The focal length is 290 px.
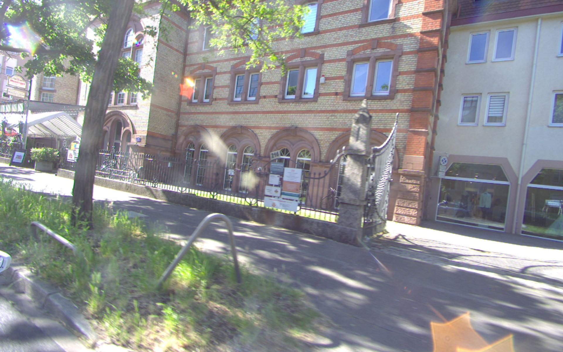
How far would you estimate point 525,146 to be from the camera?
13.4 metres

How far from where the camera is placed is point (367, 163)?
635 centimetres

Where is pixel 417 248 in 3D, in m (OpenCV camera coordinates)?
(3.18, 1.47, 6.84)

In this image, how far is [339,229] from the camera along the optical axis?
639cm

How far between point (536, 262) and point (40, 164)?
2089 cm

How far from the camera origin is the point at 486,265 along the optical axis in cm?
584

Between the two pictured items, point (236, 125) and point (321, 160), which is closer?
point (321, 160)

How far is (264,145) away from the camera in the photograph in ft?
49.6

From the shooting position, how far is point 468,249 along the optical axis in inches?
309

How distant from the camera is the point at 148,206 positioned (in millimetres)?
8426

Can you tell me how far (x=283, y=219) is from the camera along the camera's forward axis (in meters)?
7.29

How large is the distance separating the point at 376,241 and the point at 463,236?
5247 millimetres

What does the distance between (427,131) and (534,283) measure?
23.6 feet

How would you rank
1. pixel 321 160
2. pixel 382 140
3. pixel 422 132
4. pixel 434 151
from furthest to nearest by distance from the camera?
pixel 434 151, pixel 321 160, pixel 382 140, pixel 422 132

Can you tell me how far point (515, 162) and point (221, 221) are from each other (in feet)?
46.0

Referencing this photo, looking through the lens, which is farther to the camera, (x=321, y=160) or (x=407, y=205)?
(x=321, y=160)

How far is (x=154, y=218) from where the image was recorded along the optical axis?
681 centimetres

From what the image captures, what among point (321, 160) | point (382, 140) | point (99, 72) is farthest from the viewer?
point (321, 160)

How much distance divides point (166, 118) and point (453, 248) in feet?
54.5

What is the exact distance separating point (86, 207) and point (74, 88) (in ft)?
90.1

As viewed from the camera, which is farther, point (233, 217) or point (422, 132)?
point (422, 132)

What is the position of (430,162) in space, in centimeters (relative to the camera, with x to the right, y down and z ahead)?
(743, -100, 1452)

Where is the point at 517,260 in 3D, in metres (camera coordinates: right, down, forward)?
(5.64, 1.76, 6.95)
